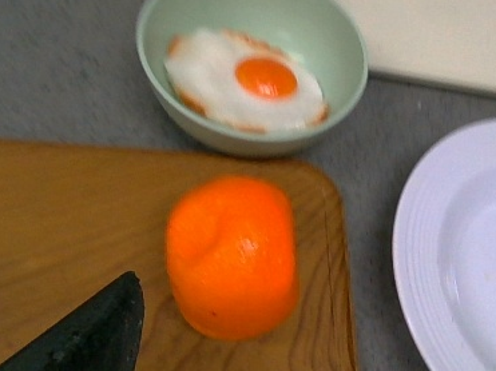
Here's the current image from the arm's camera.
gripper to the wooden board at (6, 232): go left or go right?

Left, as far as I can tell.

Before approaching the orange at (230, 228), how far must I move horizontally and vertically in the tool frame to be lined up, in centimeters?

To center the orange at (230, 228) on the tool axis, the gripper moves 4.4 cm to the left and 5.6 cm down.

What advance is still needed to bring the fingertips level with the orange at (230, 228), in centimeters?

The orange at (230, 228): 10.8 cm.

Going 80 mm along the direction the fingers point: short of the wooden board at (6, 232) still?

yes

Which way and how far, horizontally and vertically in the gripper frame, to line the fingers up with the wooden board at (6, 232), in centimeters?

Move the gripper 16.3 cm to the left and 8.1 cm down.

